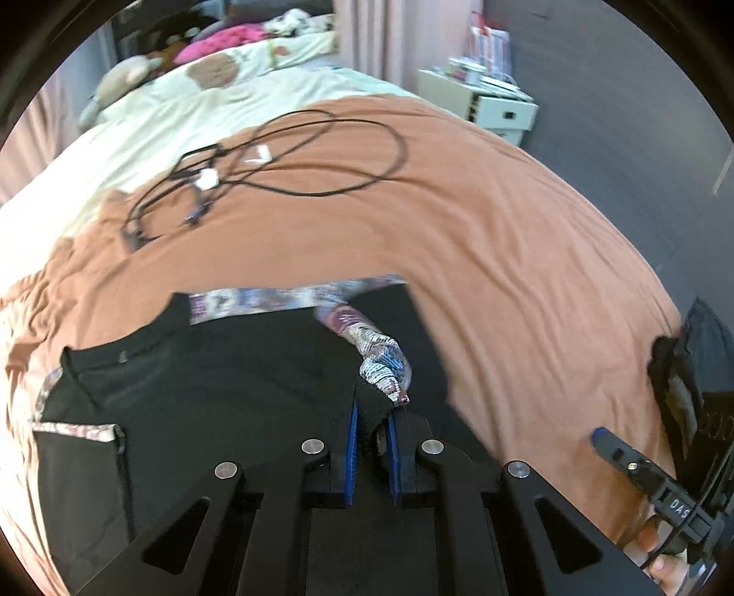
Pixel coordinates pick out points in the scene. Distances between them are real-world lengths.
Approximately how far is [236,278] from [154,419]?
155 mm

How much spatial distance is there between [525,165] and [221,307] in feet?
1.549

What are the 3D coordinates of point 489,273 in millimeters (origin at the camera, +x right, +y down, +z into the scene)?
(118, -41, 253)

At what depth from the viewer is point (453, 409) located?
0.644ft

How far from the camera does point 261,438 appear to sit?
0.610 feet

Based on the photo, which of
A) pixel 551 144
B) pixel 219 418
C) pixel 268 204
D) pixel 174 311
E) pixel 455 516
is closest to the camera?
pixel 455 516

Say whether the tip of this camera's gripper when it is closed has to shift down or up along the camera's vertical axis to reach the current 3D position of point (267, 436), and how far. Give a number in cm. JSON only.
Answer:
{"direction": "down", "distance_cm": 5.4}

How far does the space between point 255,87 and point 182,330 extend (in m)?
0.758

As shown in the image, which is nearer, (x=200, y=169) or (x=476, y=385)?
(x=476, y=385)

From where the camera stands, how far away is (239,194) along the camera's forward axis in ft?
0.935

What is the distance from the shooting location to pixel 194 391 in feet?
0.663

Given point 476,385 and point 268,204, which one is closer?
point 476,385

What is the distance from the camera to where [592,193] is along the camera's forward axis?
0.819 m

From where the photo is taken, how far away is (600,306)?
240 mm

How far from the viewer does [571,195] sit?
34.3 cm

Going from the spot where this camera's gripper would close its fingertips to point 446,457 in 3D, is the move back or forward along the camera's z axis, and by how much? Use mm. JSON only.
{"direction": "back", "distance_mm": 59}

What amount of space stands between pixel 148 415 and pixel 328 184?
30.1 cm

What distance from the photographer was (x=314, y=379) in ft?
0.688

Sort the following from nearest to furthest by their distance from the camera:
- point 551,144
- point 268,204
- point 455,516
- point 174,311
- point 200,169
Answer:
point 455,516
point 174,311
point 268,204
point 200,169
point 551,144

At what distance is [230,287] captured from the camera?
0.798 feet

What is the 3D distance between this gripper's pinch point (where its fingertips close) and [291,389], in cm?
9.7

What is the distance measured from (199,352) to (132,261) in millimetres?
160

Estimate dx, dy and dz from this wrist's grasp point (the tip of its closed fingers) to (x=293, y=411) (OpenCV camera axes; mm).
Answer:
(-55, 35, 67)

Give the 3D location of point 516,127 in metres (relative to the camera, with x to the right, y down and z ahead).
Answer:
(0.636, -0.811, 0.883)

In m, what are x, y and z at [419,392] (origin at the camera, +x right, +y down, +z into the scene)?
(0.038, 0.055, 0.199)

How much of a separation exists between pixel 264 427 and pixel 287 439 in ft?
0.069

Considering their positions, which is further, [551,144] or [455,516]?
[551,144]
